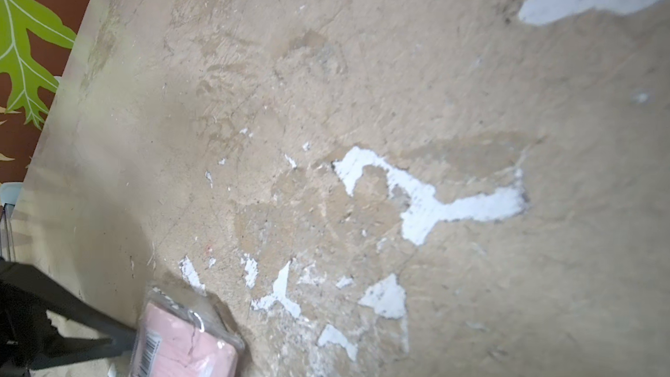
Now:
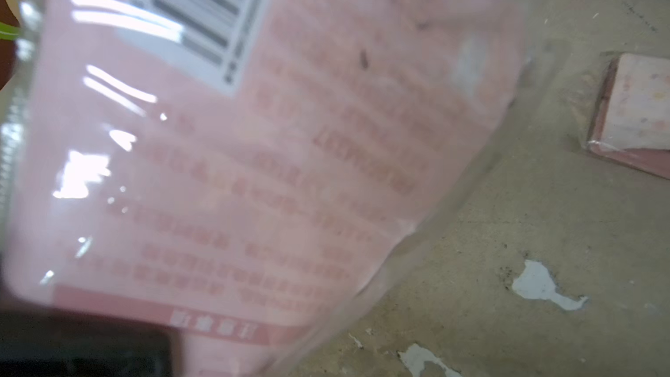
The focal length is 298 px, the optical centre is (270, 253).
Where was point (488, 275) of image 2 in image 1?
[478, 13]
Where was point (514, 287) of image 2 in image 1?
[522, 15]
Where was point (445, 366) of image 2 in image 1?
[388, 166]
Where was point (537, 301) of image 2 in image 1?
[565, 21]
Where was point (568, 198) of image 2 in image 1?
out of view
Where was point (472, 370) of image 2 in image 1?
[425, 163]
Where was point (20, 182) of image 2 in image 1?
moved
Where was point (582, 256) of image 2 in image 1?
out of view
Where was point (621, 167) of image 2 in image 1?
out of view
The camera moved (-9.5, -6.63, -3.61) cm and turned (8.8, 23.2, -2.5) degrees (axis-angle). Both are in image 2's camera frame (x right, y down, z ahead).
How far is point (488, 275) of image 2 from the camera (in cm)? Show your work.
In image 1: (478, 13)
Lens distortion: small, but non-square pixels can throw off triangulation
Depth by eye ≈ 16.5 cm
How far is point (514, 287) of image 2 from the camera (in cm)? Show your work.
In image 1: (522, 15)
Lens distortion: small, but non-square pixels can throw off triangulation
Depth by eye ≈ 16.0 cm
